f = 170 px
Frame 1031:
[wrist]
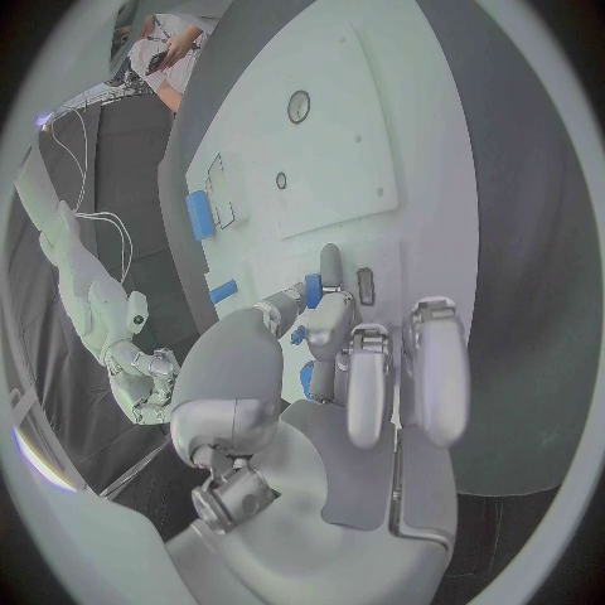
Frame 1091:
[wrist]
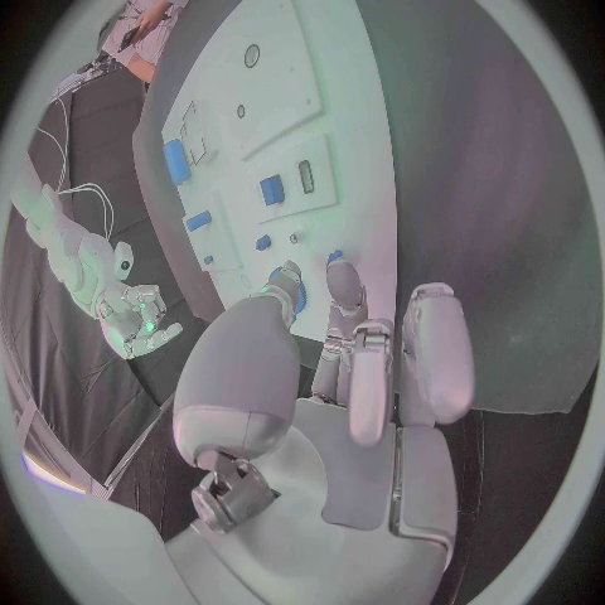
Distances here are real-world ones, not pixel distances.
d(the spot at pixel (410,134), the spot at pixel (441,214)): 59 mm
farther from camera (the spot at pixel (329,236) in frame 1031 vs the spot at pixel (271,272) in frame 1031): the spot at pixel (271,272) in frame 1031
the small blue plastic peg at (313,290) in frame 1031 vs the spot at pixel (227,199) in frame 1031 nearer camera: the small blue plastic peg at (313,290) in frame 1031
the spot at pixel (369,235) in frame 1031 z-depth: 113 mm
